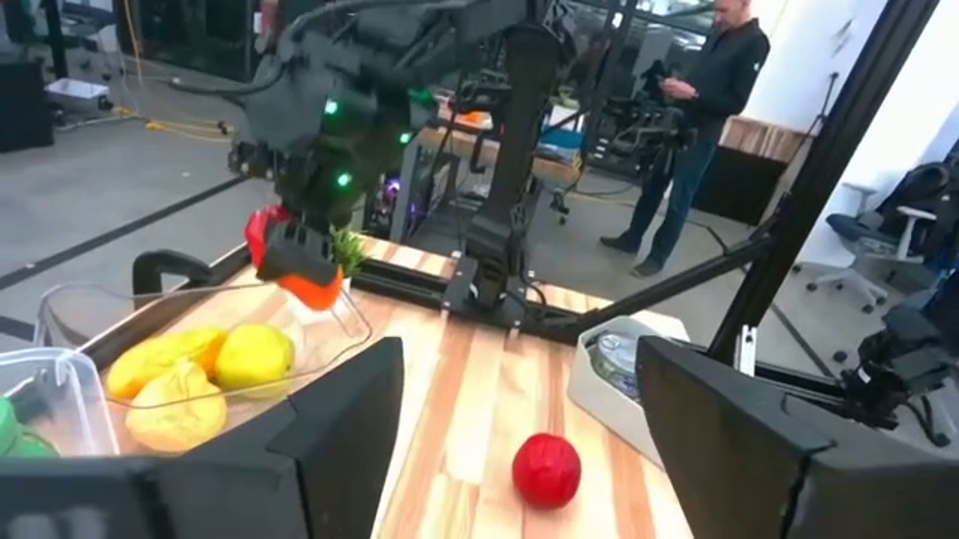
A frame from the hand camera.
| distance from camera to the red fruit near (547,469) | 443 mm |
| the red fruit near (547,469) width, estimated | 63 mm |
